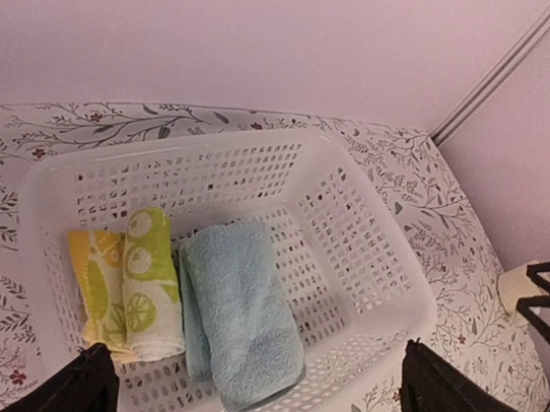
In the left-right direction, the blue towel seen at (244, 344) is displaced from the claw by 0.012 m left.
In the left-right direction, the basket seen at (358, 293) is displaced from the claw by 0.118 m right.
The fingertips would come level with the blue towel after a forward move of 0.124 m.
